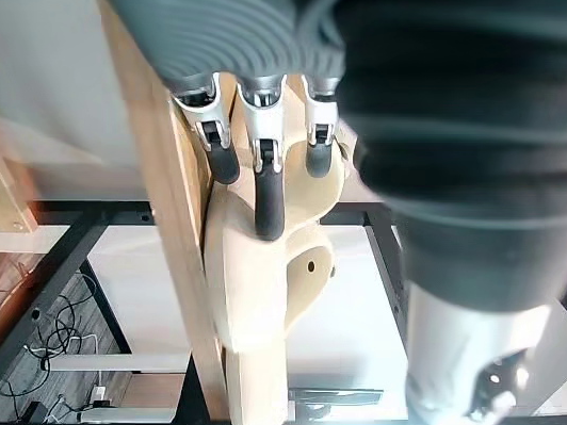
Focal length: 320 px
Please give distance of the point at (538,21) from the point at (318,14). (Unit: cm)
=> 2.8
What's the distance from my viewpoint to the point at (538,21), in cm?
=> 4.1
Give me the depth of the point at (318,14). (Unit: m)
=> 0.050
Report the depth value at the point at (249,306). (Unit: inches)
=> 5.1
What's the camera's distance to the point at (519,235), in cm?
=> 4.6
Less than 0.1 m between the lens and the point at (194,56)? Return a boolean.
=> True
